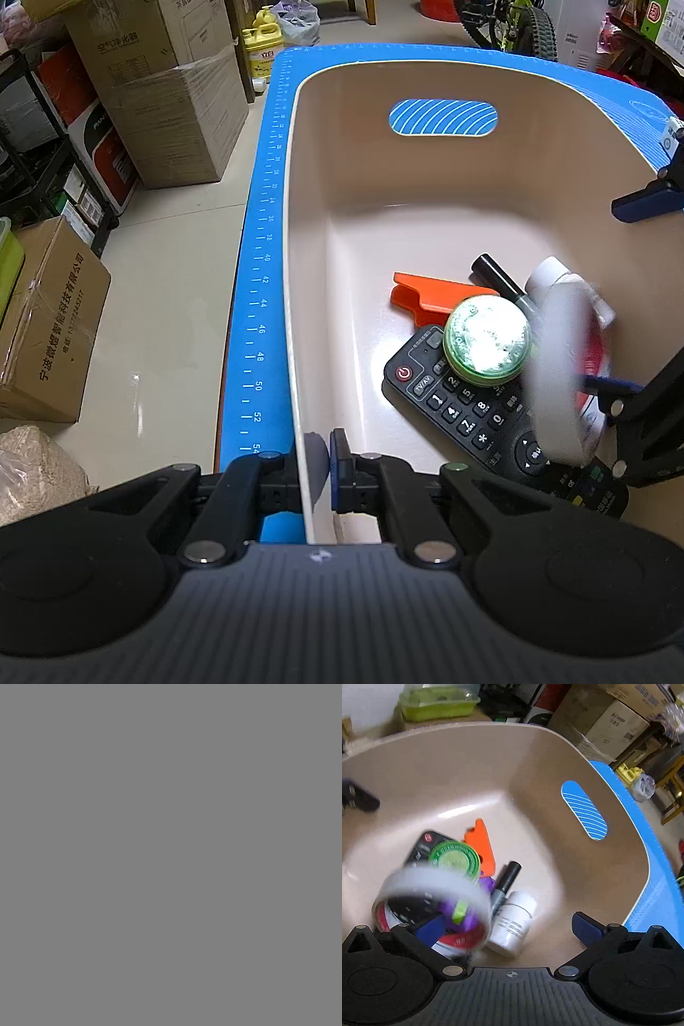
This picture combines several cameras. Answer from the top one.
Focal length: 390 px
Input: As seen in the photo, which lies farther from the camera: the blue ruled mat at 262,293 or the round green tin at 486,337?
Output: Checking the blue ruled mat at 262,293 against the round green tin at 486,337, the farther from the camera turns out to be the blue ruled mat.
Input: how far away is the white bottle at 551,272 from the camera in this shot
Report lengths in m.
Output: Measured from the camera, the white bottle at 551,272 is 0.22 m away.
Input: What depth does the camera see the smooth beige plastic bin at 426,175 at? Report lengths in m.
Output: Relative to the camera, the smooth beige plastic bin at 426,175 sits at a depth of 0.27 m.
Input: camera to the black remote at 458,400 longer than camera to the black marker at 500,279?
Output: nope
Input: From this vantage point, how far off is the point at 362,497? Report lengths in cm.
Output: From where the picture was taken, the point at 362,497 is about 9 cm away.
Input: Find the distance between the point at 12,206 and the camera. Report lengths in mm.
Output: Relative to the camera, the point at 12,206 sits at a depth of 607 mm.
